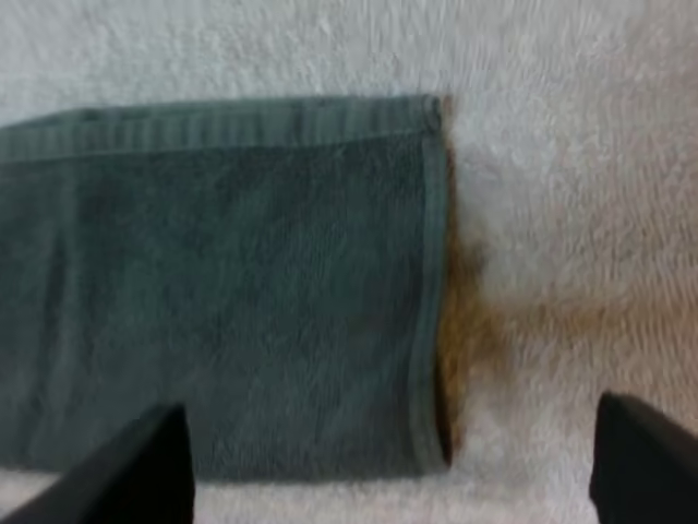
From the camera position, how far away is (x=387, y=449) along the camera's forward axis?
23.5cm

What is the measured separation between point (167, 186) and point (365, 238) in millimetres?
82

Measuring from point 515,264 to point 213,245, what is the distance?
0.369ft

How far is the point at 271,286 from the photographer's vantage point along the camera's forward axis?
24.8 cm

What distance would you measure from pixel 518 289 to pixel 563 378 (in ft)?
0.108

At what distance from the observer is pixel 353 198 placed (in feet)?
0.787

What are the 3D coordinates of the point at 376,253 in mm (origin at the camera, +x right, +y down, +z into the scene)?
(7, -7, 237)

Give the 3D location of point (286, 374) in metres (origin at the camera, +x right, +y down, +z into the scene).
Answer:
(-0.026, 0.038, 0.244)

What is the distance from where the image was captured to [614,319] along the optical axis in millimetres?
218

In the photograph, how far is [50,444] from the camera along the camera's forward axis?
272 millimetres

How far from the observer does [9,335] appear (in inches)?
10.86

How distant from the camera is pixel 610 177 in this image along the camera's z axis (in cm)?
21.6

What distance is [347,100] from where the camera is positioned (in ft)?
0.783

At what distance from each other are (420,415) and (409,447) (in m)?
0.012

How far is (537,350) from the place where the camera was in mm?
225

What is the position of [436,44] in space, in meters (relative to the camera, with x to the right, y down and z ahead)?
(0.027, -0.077, 0.227)

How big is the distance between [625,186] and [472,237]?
0.167 ft

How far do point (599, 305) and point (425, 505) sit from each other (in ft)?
0.304
